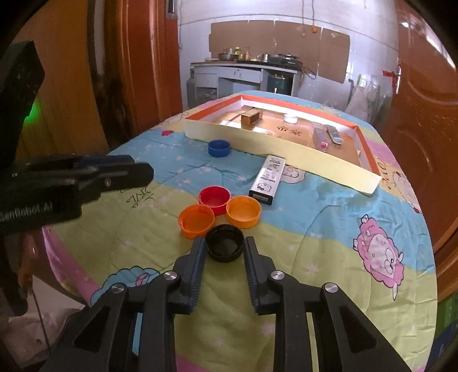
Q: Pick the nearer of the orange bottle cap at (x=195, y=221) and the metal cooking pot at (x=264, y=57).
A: the orange bottle cap
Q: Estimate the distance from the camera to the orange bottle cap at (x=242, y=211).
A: 15.7 centimetres
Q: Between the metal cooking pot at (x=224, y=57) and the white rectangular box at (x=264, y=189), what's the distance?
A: 202.2 centimetres
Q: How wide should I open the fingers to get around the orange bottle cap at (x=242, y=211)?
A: 3.0 centimetres
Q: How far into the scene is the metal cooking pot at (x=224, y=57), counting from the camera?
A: 150.3 centimetres
